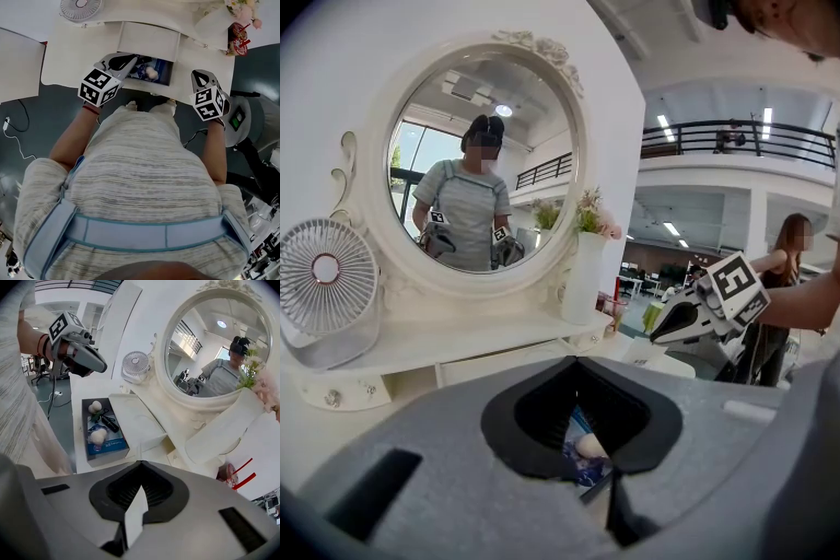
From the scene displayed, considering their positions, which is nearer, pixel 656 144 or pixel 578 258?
pixel 578 258

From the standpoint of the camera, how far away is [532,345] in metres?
0.323

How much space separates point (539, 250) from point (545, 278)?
7.9 centimetres

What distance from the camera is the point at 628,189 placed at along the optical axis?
2.223ft

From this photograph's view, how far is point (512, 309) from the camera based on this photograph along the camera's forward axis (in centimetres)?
42.0

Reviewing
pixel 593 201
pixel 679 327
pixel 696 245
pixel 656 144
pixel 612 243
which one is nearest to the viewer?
pixel 679 327

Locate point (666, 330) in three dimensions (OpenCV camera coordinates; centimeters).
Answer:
(17.7, 8.7, 23.8)

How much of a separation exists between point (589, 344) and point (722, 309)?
35.3 centimetres

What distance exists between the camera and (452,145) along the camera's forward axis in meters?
0.255

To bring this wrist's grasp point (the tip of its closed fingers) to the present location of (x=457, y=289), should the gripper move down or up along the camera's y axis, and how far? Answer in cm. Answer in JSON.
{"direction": "up", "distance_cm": 3.1}

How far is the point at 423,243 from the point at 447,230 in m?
0.055

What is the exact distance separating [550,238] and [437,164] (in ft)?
1.061

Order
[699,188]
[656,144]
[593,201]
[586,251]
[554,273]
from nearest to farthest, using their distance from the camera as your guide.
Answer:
[593,201] → [586,251] → [554,273] → [699,188] → [656,144]

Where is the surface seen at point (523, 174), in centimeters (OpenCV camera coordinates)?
(-9.9, -27.1, 38.0)

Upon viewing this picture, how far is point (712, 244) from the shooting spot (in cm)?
398.9

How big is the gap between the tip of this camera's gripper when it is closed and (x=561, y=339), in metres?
0.257

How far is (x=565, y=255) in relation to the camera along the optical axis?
1.531 ft

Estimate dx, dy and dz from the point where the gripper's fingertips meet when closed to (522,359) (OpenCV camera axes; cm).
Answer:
(-8.7, 9.2, 17.0)

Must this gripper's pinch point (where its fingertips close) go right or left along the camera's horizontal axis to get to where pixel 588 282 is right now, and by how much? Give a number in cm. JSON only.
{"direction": "right", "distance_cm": 5.7}

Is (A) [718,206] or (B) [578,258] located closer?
(B) [578,258]

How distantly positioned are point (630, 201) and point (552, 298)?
24.14 inches

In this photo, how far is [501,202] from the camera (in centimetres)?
37.0

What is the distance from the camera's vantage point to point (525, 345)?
316 millimetres

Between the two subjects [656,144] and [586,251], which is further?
[656,144]

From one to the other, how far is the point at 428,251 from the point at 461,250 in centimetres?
7.0

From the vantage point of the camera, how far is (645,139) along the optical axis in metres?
2.244

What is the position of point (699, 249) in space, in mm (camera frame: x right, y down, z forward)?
(4511, -1000, 4259)
